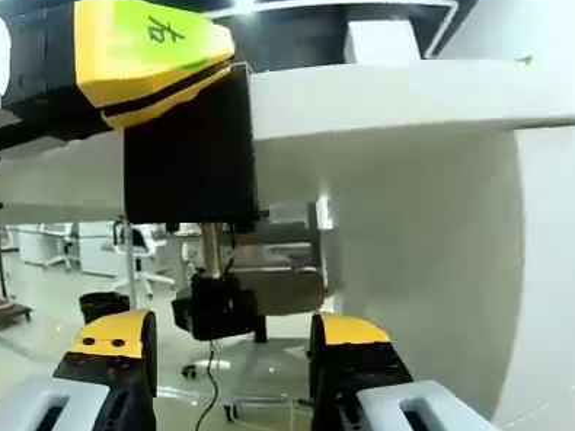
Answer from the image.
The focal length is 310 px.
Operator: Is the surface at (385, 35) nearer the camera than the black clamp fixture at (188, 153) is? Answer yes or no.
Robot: No.
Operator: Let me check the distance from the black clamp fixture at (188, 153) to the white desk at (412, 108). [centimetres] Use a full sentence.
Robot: The vector from the black clamp fixture at (188, 153) to the white desk at (412, 108) has a length of 8.1 centimeters.
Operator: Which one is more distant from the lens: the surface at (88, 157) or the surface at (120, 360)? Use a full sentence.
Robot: Of the surface at (88, 157) and the surface at (120, 360), the one farther from the camera is the surface at (88, 157).
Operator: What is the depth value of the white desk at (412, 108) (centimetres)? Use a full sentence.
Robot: The white desk at (412, 108) lies at roughly 9.9 centimeters from the camera.
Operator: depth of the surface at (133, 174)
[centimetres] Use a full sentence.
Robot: The picture puts the surface at (133, 174) at a depth of 10.3 centimeters.
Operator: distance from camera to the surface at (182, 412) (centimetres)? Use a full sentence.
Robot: Relative to the camera, the surface at (182, 412) sits at a depth of 84.4 centimeters.
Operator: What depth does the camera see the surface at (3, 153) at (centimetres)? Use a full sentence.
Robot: Looking through the camera, the surface at (3, 153) is about 7.6 centimeters away.
